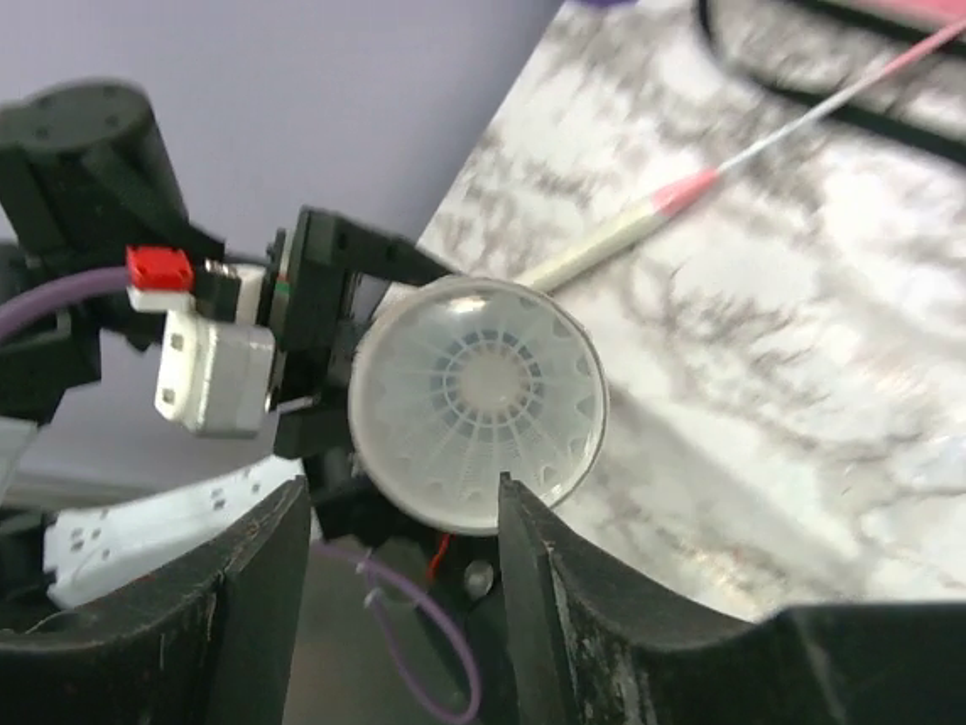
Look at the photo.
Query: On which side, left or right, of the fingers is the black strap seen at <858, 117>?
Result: That's right.
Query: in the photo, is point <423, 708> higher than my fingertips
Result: No.
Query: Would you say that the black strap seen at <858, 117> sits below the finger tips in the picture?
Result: No.
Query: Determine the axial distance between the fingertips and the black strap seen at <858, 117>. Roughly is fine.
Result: About 328 mm along the axis.
